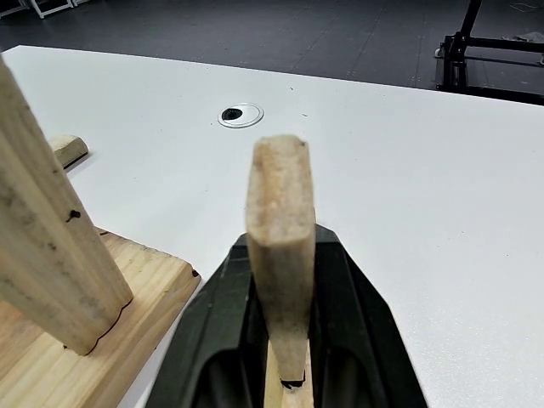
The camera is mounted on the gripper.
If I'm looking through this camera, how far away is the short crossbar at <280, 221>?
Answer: 55 millimetres
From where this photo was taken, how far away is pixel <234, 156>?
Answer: 257 millimetres
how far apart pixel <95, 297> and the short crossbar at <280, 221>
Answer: 110 millimetres
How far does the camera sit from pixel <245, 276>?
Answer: 65 millimetres
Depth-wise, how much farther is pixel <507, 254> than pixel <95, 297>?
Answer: 57 millimetres
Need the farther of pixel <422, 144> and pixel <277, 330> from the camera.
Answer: pixel <422, 144>
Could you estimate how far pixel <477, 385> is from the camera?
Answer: 135 millimetres
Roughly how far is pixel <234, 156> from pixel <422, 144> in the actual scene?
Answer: 180 millimetres
